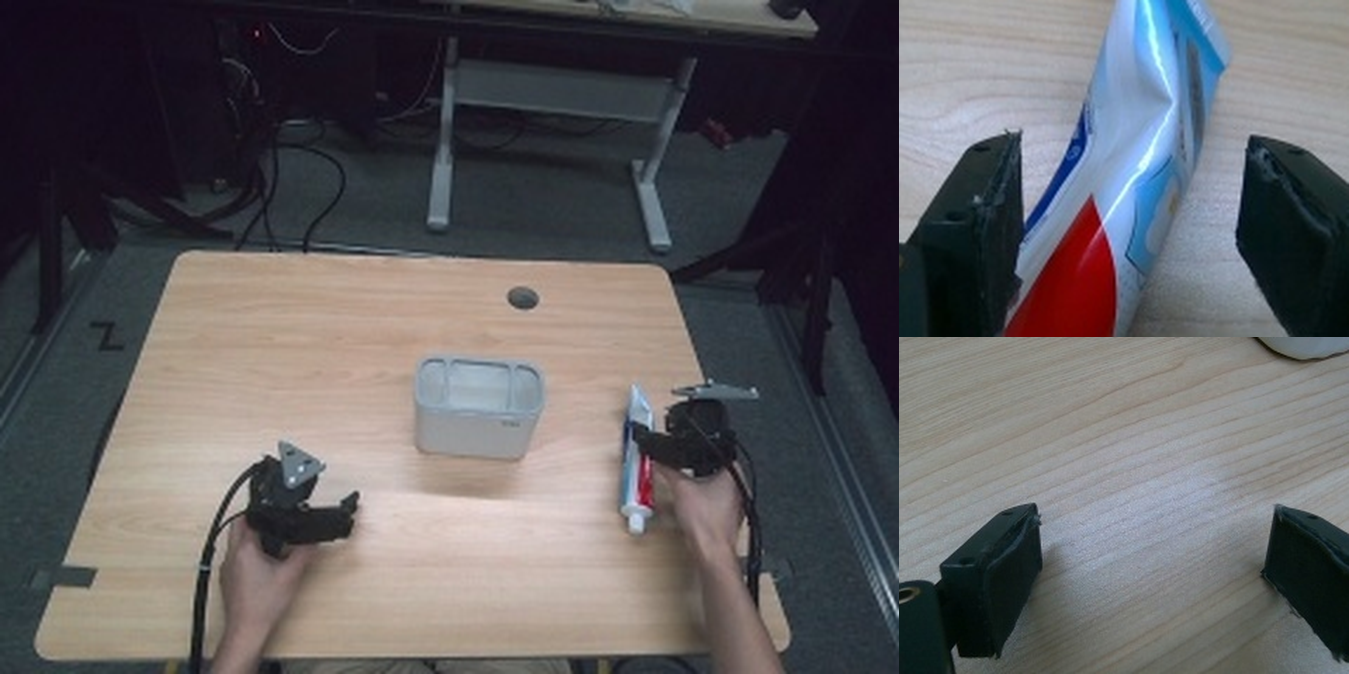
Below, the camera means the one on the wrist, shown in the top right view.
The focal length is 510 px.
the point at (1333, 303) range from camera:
76 mm
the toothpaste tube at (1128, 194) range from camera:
103 mm
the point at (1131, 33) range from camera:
118 mm
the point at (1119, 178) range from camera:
105 mm
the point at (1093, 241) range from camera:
99 mm
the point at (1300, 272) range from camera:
82 mm
